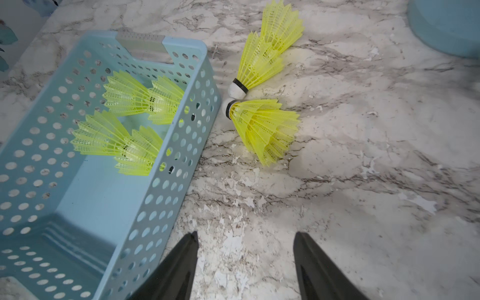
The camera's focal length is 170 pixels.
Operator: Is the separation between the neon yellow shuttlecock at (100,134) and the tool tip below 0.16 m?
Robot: Nope.
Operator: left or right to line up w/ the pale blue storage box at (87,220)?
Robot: The answer is left.
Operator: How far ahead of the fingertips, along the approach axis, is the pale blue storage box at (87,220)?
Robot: The pale blue storage box at (87,220) is 103 mm ahead.
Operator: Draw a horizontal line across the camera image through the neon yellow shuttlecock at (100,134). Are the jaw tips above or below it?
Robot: In the camera image, the jaw tips are below the neon yellow shuttlecock at (100,134).
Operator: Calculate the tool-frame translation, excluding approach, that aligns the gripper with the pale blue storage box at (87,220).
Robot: Aligning the claw with the pale blue storage box at (87,220) in the end effector's frame takes 215 mm to the left and 100 mm down.
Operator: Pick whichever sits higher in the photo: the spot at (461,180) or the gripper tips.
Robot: The spot at (461,180) is higher in the photo.
